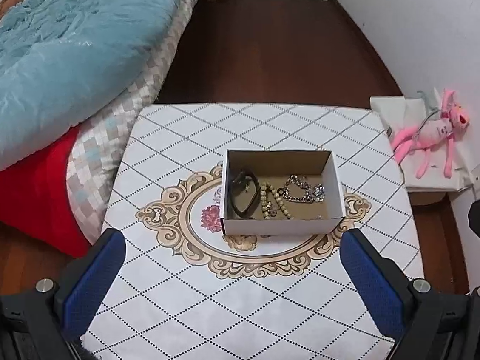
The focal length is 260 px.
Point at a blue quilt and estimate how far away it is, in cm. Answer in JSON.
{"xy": [64, 50], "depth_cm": 46.7}
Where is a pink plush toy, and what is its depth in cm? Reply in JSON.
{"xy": [425, 136], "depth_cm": 76.2}
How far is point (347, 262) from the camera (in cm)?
10.0
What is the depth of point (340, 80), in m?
1.321
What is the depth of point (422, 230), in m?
0.787
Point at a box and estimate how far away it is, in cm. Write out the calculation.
Pixel: (272, 167)
Endpoints: (282, 235), (283, 150)
Apparent size = sqrt((283 - 282)^2 + (235 - 150)^2) = 85 px
Actual size: about 13.5 cm
Distance from the camera = focal length * actual size / apparent size = 260 * 13.5 / 85 = 41.3 cm
